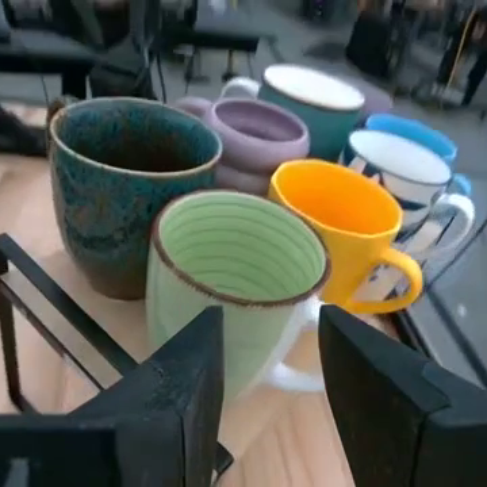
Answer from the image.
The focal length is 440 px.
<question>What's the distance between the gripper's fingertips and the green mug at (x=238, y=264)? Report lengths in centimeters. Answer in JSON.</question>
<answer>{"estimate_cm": 13.4}</answer>
